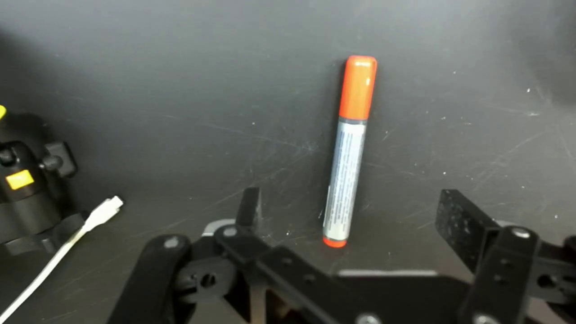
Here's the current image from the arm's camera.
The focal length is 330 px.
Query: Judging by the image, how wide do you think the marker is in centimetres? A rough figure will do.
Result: 2
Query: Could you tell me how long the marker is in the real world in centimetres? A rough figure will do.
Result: 13
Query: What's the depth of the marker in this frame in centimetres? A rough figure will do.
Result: 20
